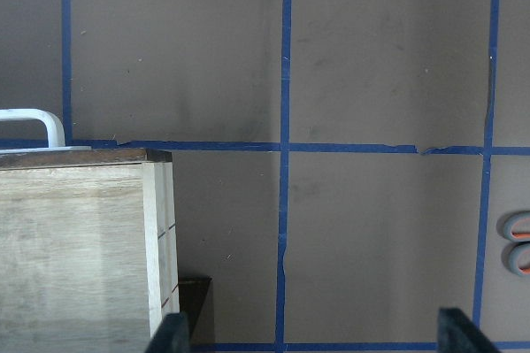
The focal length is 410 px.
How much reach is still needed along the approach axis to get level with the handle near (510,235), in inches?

Approx. 13.0 inches.

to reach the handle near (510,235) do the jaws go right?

Yes.

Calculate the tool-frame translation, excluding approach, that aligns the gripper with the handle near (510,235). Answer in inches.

10.3 inches to the right and 2.2 inches down.

